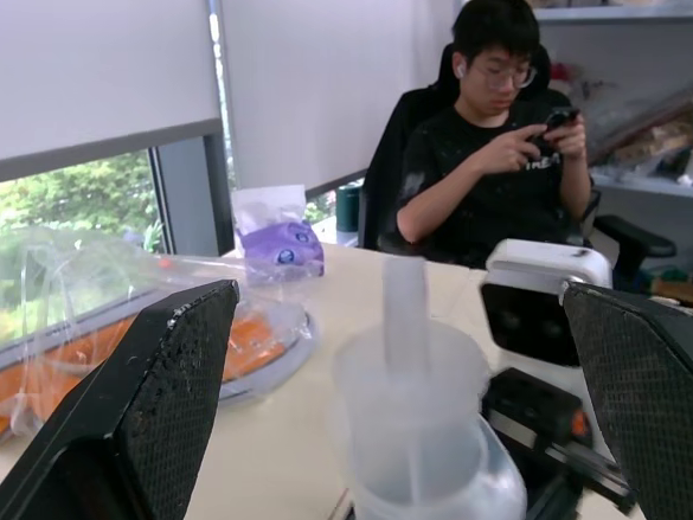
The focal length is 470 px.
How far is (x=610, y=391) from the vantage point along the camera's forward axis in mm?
83

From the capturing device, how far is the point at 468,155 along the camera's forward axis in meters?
1.059

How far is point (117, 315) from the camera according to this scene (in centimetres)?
37.7

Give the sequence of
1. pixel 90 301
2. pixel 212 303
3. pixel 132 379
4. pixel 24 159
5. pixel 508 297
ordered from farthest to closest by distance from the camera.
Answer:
1. pixel 24 159
2. pixel 90 301
3. pixel 508 297
4. pixel 212 303
5. pixel 132 379

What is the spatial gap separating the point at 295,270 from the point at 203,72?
600 millimetres

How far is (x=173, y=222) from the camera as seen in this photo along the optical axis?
111.7cm

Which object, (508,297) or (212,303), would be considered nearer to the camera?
(212,303)

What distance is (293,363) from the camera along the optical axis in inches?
18.53

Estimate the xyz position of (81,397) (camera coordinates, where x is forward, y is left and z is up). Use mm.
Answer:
(62, 35, -18)

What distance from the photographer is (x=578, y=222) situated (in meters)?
1.098

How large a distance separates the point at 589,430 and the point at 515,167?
0.806 metres

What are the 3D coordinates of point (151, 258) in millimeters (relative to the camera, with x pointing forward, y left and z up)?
(416, 173, 1)

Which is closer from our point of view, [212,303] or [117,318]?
[212,303]

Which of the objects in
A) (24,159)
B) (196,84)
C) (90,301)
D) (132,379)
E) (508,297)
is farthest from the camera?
(196,84)

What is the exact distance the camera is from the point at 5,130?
2.265 ft

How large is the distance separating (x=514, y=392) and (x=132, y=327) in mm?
168

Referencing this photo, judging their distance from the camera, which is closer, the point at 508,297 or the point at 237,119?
the point at 508,297

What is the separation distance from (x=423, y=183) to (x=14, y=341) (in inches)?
33.97

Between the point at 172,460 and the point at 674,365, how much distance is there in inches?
2.92

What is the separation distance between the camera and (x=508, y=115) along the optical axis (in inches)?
42.62

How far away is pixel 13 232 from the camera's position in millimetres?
369

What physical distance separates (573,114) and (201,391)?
97.4cm

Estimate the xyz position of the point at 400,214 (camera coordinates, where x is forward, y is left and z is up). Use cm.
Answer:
(106.3, -12.4, 10.2)
